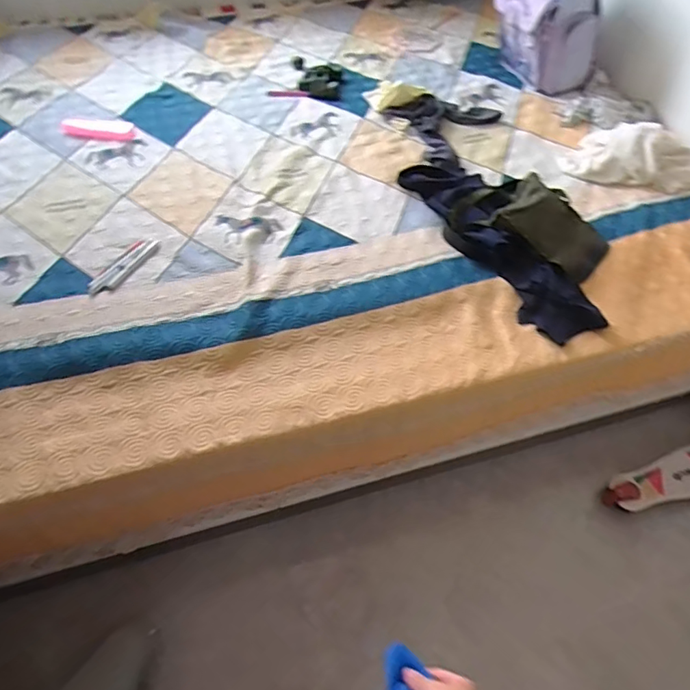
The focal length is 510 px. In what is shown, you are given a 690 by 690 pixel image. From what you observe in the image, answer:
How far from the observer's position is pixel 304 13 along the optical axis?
2089 millimetres

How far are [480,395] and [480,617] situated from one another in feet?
1.792

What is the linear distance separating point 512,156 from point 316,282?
74.6cm

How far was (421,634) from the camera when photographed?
3.844 feet

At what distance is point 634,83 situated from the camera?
1.664 m

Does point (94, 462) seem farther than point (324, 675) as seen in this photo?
No

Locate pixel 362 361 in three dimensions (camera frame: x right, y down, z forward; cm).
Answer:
(3.6, 3.5, 104.9)

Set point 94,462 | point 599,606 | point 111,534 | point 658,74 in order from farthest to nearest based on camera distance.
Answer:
point 658,74 → point 599,606 → point 111,534 → point 94,462

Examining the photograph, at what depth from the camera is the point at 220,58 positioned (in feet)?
5.551

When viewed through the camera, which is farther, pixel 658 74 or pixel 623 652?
pixel 658 74

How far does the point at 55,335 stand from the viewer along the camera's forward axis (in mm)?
1012

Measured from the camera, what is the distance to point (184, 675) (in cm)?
106.8

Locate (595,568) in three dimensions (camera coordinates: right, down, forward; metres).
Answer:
(0.596, 0.533, 1.215)

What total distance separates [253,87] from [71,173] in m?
0.627

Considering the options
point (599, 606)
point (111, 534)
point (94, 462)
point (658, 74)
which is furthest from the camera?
point (658, 74)

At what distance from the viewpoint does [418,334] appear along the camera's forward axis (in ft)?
3.579

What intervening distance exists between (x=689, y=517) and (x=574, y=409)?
44.8 centimetres

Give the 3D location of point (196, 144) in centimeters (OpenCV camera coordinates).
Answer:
(-41.0, -55.3, 140.3)

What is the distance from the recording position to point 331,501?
129.0 cm

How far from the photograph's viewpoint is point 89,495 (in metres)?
0.892

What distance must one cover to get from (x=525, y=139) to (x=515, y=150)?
0.213ft

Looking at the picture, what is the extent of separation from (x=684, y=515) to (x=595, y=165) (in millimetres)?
946
